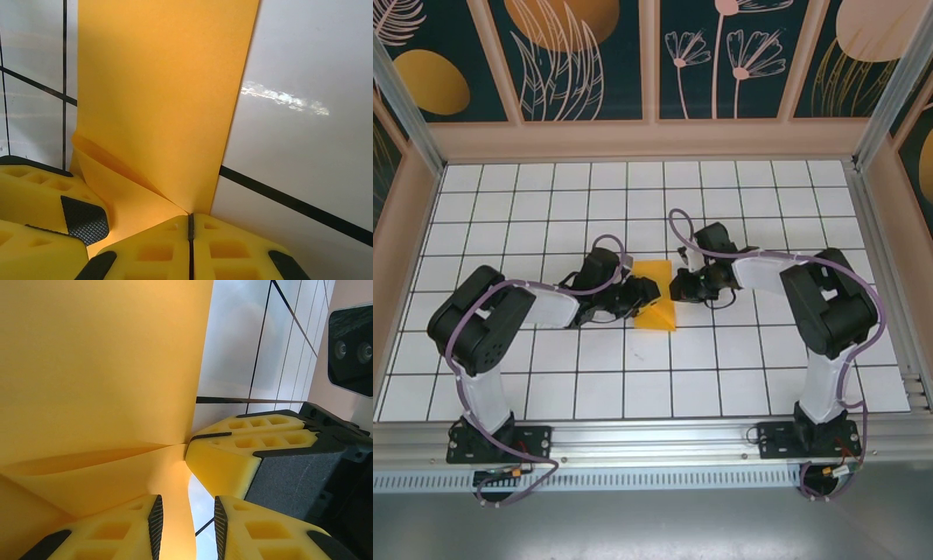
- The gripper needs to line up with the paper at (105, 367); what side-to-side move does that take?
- Left by 28 mm
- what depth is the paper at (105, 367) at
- About 77 mm
